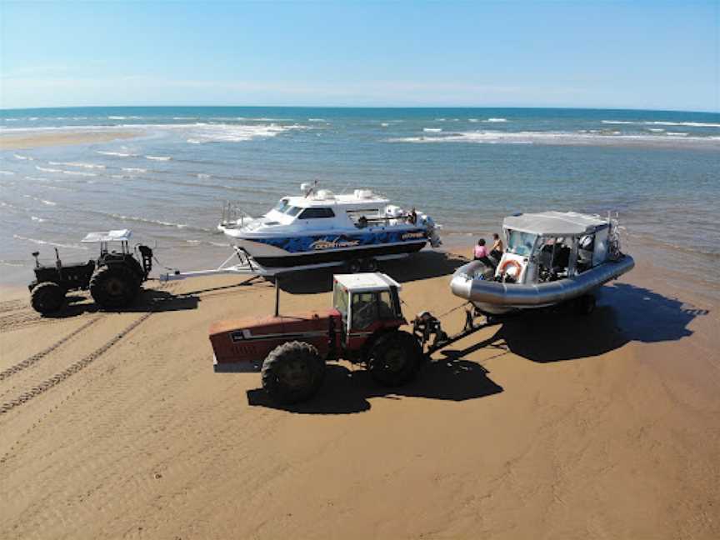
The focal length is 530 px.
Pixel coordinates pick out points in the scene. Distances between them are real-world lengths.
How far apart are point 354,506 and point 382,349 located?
8.44 ft

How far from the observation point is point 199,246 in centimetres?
1766

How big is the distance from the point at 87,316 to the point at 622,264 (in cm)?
1204

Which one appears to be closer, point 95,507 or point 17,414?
point 95,507

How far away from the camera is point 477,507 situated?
610 centimetres

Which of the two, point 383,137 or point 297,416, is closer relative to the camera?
point 297,416

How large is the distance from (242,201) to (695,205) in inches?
801

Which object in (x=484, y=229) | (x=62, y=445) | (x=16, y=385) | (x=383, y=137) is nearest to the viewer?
(x=62, y=445)

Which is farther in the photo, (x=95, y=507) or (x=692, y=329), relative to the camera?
(x=692, y=329)

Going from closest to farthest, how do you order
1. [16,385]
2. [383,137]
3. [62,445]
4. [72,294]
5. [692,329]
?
[62,445] → [16,385] → [692,329] → [72,294] → [383,137]

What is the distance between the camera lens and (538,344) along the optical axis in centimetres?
1036

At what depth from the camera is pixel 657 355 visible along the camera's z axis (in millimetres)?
9859

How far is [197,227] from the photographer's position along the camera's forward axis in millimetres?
20062

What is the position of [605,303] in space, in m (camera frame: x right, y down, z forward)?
(5.73, 0.79, 12.41)

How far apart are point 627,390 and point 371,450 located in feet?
14.9

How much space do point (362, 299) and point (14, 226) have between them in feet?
58.1

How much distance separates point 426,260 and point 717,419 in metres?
9.57

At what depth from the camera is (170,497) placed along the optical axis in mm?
6215

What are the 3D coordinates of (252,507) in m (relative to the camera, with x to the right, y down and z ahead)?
(-1.22, 2.72, 6.08)

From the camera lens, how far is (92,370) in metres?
9.24

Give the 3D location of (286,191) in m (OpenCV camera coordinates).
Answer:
(-3.66, -3.91, 26.41)

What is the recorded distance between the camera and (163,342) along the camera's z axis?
1038cm

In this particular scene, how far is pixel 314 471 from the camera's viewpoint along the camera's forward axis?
21.9 feet
